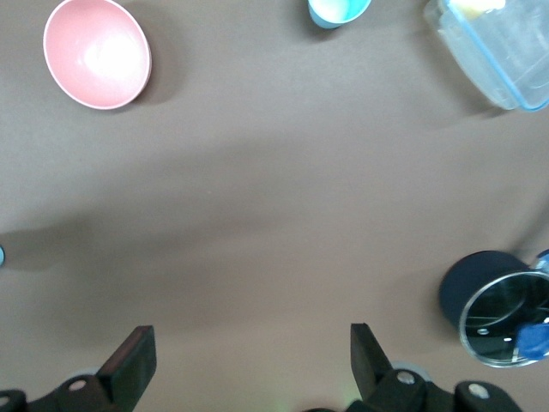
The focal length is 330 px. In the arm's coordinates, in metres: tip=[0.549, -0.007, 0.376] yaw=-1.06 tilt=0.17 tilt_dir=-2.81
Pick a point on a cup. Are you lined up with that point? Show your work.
Cup: at (328, 13)
Spot straight below the gripper: (274, 177)
Gap right in the image ≈ 0.078 m
Gap up in the image ≈ 0.230 m
Image right, in the arm's axes = (cos(yaw), sin(yaw)) = (cos(-1.06), sin(-1.06)) = (0.489, -0.872)
Image up, in the arm's axes = (-sin(yaw), cos(yaw)) = (0.872, 0.489)
Move = gap right × image right + gap up × image up = 0.078 × (0.489, -0.872) + 0.230 × (0.872, 0.489) = (0.239, 0.044) m
New position = tip + move = (0.549, -0.007) + (0.239, 0.044) = (0.788, 0.037) m
Length of the move = √(0.239² + 0.044²) = 0.243 m
Lined up (within 0.02 m)? 0.243 ≥ 0.02, so no
